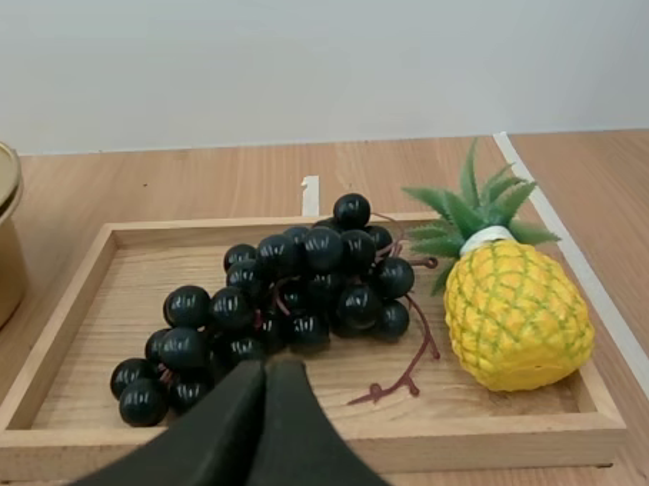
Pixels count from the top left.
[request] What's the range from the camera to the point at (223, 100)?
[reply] 18.1 inches
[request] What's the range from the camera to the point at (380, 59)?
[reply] 17.3 inches
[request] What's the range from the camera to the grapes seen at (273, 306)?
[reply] 10.6 inches
